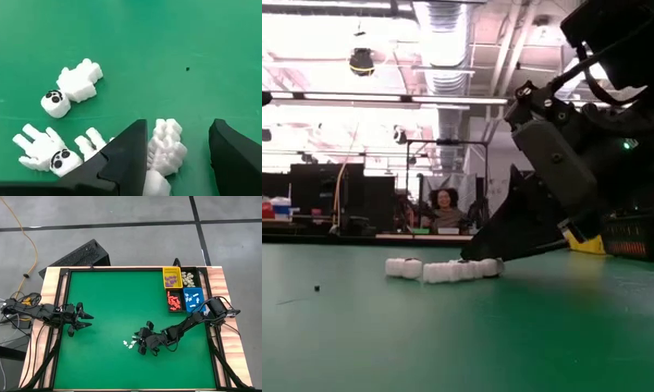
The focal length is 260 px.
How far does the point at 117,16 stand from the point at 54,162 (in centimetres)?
8.6

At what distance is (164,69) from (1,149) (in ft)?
0.267

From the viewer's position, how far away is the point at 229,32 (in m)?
0.128

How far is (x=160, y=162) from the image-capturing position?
0.096 m

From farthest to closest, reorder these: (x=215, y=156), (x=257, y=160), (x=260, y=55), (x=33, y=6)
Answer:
(x=33, y=6) > (x=260, y=55) > (x=215, y=156) > (x=257, y=160)

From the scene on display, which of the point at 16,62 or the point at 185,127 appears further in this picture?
the point at 16,62

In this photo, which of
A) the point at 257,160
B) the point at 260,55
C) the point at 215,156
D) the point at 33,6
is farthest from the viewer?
the point at 33,6

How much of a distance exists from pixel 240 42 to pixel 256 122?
4.4 cm

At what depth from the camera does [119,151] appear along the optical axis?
76 millimetres

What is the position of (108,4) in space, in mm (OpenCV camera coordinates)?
(-13, -56, 152)

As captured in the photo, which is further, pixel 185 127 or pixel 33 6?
pixel 33 6

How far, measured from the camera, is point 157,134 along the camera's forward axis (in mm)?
101

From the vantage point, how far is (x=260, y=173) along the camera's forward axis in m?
0.062

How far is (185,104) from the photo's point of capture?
113 mm

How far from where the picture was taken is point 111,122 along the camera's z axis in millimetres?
115

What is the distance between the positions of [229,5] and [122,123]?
0.089m

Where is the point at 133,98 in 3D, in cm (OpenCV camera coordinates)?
(0.2, 0.0, 11.9)

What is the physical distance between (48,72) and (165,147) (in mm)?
73

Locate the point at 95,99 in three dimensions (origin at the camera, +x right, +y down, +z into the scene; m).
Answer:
(-0.016, 0.001, 0.122)

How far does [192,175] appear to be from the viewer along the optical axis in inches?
3.88

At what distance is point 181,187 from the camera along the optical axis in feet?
0.320

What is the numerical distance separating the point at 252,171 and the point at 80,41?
0.355 ft

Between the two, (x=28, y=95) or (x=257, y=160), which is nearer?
(x=257, y=160)
